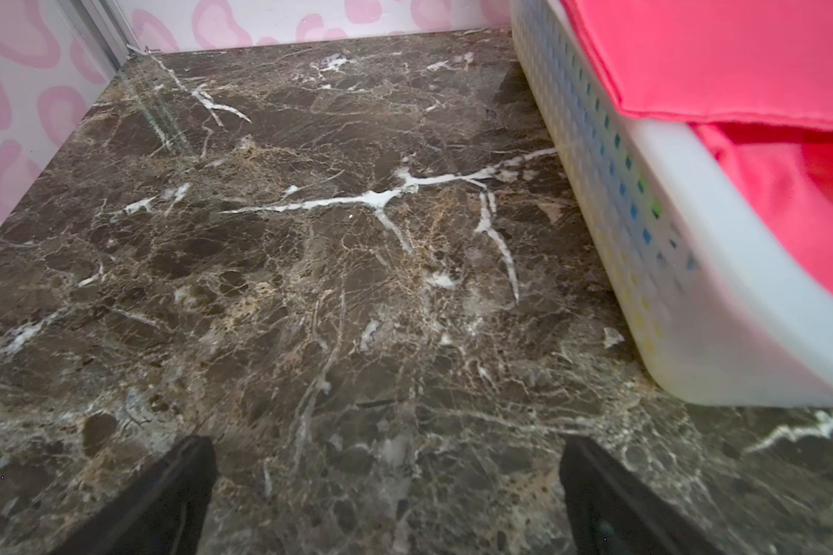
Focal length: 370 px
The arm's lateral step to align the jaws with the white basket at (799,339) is 75 mm right.
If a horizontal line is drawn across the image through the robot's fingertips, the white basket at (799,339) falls above it.
